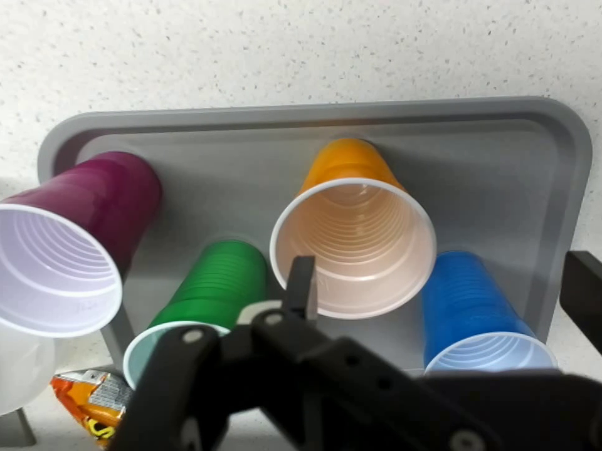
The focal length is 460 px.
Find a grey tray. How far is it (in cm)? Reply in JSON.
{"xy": [487, 157], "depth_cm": 35.8}
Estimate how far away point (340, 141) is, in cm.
34.2
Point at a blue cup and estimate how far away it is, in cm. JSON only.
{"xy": [478, 336], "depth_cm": 29.1}
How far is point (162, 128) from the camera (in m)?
0.34
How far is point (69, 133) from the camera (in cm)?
32.2
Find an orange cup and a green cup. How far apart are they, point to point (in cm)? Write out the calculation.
Orange cup: pixel (353, 221), depth ≈ 35.4 cm
Green cup: pixel (222, 285), depth ≈ 32.3 cm
Gap across the image ≈ 10.3 cm
Depth gap = 35.4 − 32.3 = 3.1 cm
Straight-line distance = √(gap across the image² + depth gap²) = √(10.3² + 3.1²) = 10.8 cm
